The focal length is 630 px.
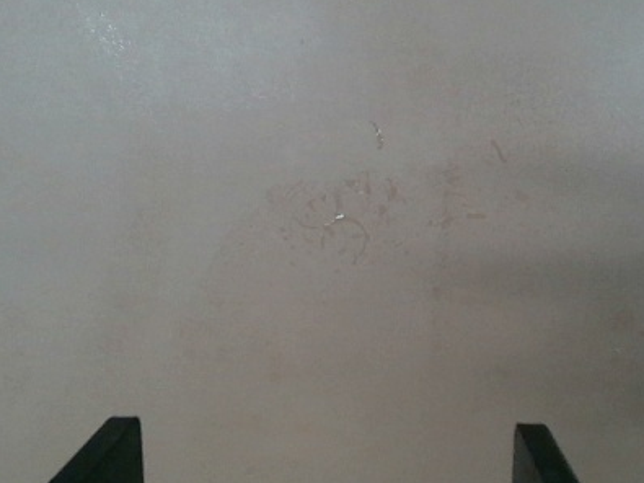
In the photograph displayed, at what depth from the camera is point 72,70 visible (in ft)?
1.895

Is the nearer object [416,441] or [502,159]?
[502,159]

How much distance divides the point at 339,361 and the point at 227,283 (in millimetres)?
131

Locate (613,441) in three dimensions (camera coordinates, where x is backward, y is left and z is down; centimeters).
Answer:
(-60.6, -28.7, 19.7)

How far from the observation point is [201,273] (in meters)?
0.610

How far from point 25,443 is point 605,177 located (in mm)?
628

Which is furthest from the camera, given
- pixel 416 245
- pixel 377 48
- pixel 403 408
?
pixel 403 408

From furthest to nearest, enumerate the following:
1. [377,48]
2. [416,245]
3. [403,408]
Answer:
[403,408]
[416,245]
[377,48]

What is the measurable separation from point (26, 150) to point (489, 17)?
436 mm

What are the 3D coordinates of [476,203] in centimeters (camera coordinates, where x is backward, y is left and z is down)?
(-56.7, -14.2, -3.5)

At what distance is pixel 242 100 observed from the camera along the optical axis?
568mm

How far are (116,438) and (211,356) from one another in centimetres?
49.4

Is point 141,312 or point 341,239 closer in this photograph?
point 341,239

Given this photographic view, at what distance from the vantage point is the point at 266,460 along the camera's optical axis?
0.649 meters

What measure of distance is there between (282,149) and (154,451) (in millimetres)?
335

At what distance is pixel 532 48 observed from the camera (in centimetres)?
53.1

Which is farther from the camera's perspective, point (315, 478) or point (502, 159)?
point (315, 478)

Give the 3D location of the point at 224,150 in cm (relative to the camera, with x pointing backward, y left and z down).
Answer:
(-58.0, 8.8, -8.3)

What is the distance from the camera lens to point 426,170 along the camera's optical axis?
56.5 cm

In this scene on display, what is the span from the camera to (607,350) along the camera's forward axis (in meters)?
0.586

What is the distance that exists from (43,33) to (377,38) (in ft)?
0.977

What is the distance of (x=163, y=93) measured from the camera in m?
0.574

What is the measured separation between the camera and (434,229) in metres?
0.577
